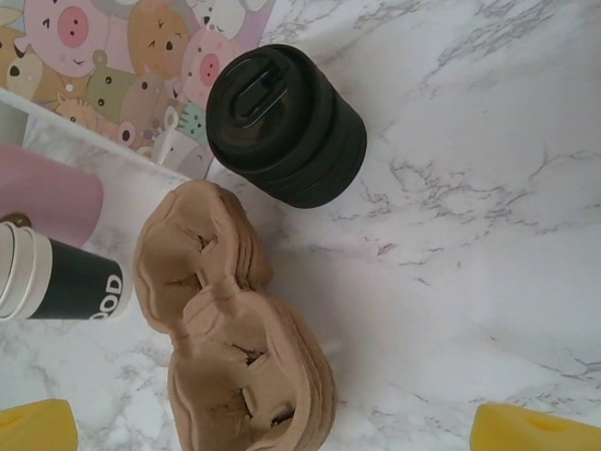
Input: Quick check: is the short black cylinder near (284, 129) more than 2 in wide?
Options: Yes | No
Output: Yes
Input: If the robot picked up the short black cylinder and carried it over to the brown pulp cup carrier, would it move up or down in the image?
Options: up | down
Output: down
